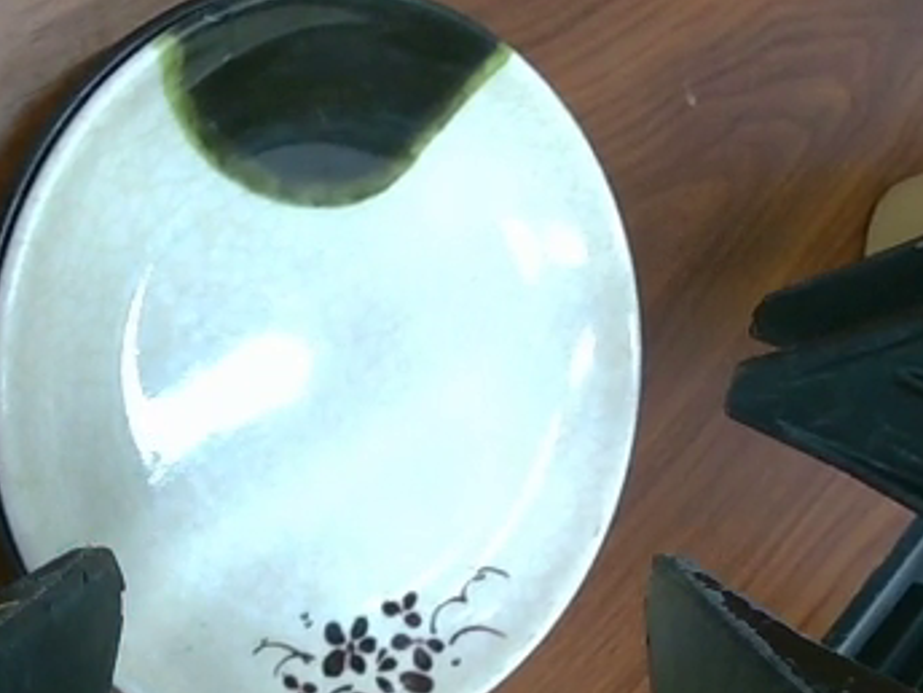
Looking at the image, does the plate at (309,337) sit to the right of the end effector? no
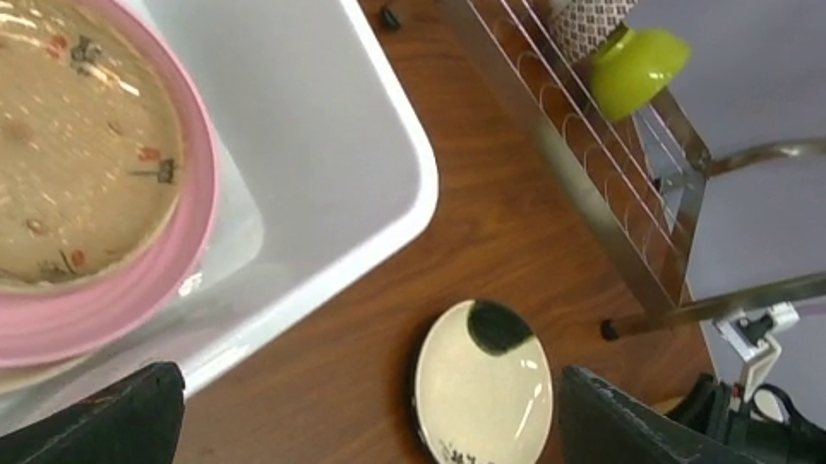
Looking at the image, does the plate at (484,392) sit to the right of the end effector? yes
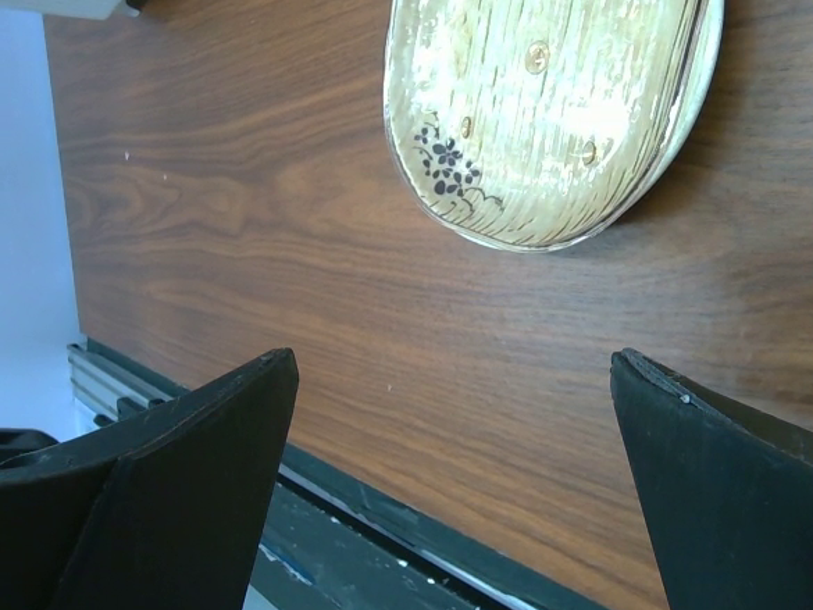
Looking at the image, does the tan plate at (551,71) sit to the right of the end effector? yes
